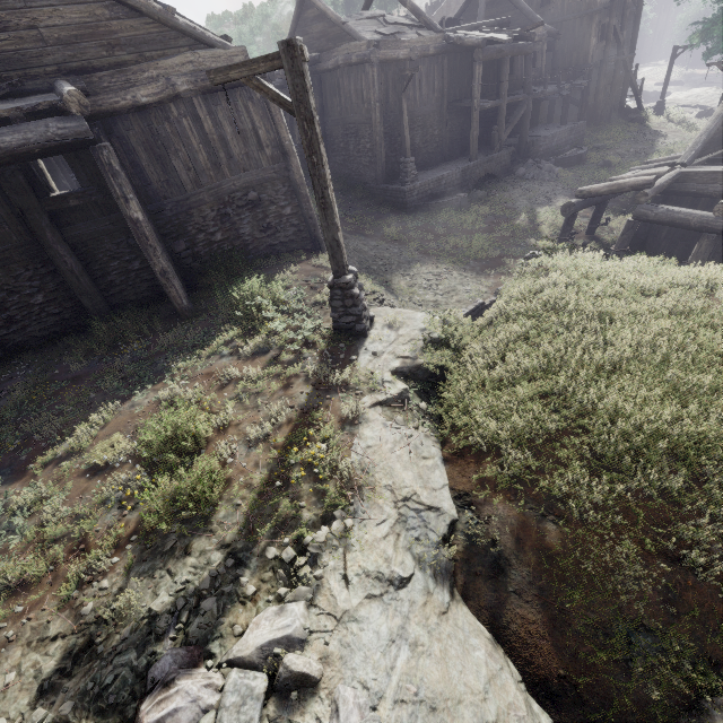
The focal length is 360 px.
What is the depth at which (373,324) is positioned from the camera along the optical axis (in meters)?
8.06

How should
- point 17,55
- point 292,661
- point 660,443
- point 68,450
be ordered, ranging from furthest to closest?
1. point 17,55
2. point 68,450
3. point 660,443
4. point 292,661

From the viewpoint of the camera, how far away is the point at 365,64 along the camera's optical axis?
1734 centimetres

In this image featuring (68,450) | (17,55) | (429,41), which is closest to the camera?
(68,450)

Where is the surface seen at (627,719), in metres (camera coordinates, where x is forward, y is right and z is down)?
(3.20, 2.36, 3.17)

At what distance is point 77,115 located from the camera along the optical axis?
7.14m

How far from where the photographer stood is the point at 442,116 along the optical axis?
816 inches

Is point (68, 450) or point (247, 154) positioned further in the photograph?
point (247, 154)

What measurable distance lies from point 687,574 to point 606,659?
1.11 metres

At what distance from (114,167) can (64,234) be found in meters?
2.97

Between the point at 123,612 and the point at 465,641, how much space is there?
3558 mm

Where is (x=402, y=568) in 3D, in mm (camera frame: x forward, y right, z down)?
(3975, 453, 2279)

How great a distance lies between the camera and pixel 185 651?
11.2 feet

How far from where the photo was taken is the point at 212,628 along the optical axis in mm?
3666

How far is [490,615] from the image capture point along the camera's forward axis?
386cm

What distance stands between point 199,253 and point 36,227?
374 cm

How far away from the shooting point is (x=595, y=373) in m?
5.02

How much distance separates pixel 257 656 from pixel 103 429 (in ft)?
16.5

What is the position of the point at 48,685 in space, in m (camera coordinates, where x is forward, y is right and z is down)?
(3.49, -3.03, 3.13)

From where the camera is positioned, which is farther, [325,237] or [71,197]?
[71,197]

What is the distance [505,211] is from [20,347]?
1990 centimetres

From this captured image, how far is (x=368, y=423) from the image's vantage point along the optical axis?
5719 mm

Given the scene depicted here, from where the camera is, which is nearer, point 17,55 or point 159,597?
point 159,597
